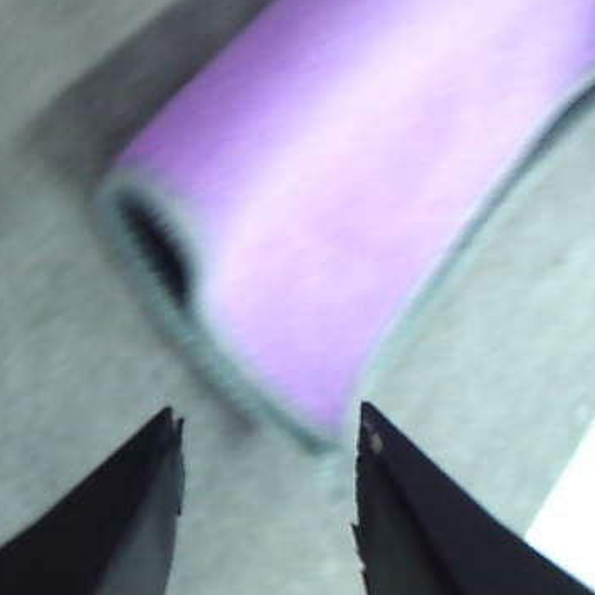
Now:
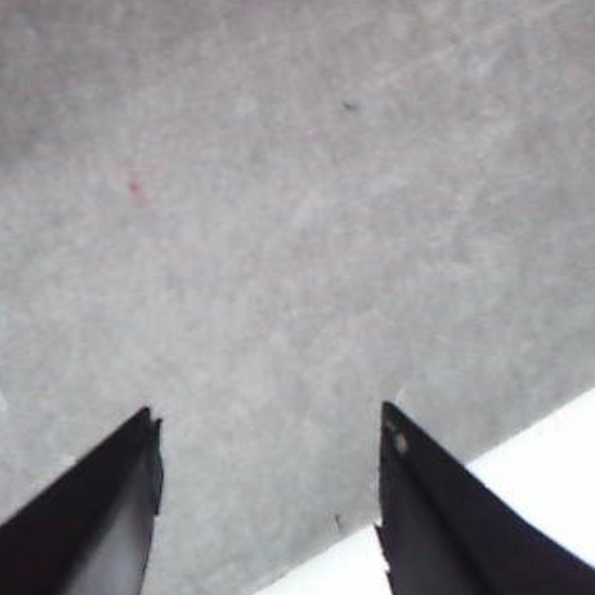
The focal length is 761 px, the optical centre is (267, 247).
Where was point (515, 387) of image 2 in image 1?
out of view
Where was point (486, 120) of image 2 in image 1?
out of view
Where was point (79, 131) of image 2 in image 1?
out of view
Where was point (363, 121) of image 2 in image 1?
out of view
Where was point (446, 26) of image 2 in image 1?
out of view
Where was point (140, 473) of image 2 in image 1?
on the gripper
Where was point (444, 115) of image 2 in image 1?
out of view
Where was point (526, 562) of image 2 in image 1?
on the gripper
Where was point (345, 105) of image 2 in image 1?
out of view
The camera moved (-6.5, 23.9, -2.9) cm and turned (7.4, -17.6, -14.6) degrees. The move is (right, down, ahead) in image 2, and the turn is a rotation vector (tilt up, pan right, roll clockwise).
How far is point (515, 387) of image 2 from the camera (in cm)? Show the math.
In image 1: out of view, so can't triangulate
Estimated depth ≈ 28.0 cm
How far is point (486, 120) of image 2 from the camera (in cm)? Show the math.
In image 1: out of view, so can't triangulate
Estimated depth ≈ 24.8 cm
